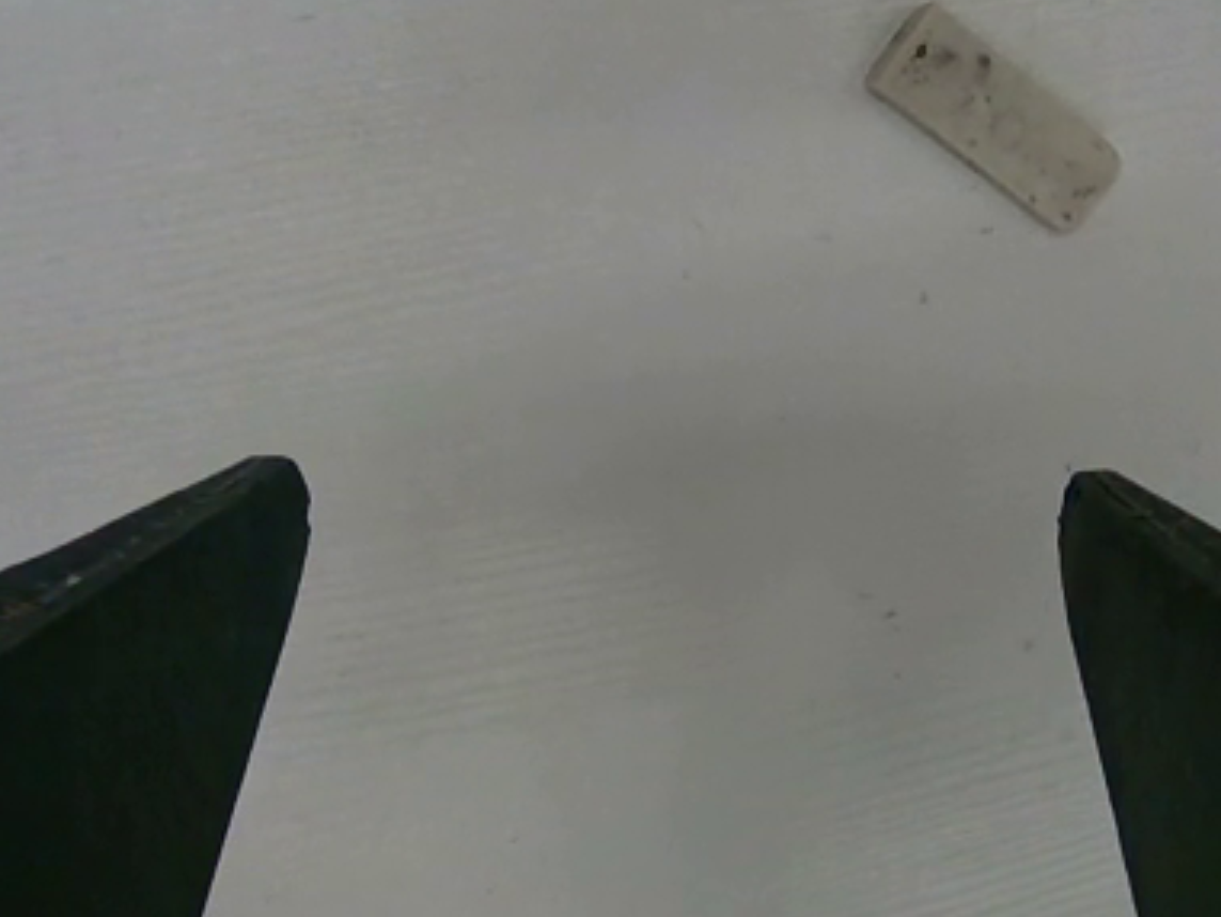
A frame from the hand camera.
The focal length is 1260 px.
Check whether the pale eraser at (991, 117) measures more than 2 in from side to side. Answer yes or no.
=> no
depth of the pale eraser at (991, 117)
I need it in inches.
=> The pale eraser at (991, 117) sits about 10.0 in away.
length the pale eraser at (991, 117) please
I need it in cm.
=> Around 5.6 cm, longest side.
